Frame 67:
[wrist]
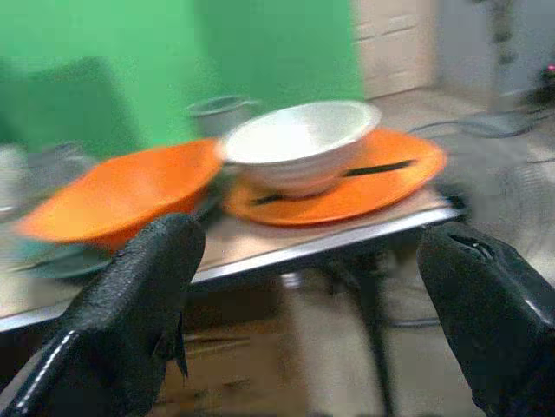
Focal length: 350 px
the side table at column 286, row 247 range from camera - 32.5 cm
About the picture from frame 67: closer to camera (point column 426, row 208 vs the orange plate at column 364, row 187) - point column 426, row 208
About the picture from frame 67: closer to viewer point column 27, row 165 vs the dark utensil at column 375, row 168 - the dark utensil at column 375, row 168
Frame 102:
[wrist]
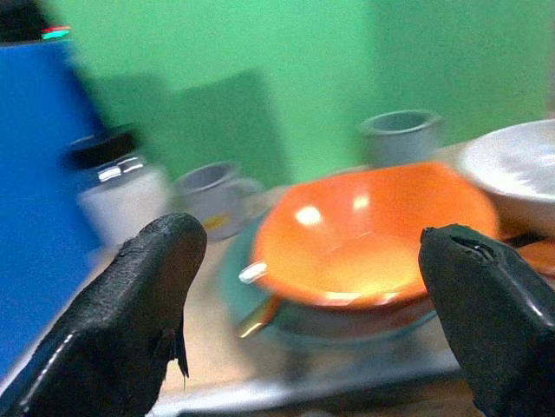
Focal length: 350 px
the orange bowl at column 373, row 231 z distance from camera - 36.4 cm
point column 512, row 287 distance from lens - 6.8 cm
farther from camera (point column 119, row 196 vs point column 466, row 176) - point column 119, row 196
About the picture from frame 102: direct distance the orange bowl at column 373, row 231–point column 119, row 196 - 31.8 cm
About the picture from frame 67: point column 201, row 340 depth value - 50.5 cm
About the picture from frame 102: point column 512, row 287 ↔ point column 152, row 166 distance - 48.6 cm
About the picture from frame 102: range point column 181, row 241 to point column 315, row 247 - 28.2 cm
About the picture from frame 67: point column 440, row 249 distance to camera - 7.8 cm
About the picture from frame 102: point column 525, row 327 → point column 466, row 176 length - 31.7 cm
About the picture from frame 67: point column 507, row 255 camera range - 7.0 cm
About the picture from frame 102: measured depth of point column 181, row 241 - 8.4 cm
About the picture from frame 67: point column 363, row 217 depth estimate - 32.9 cm
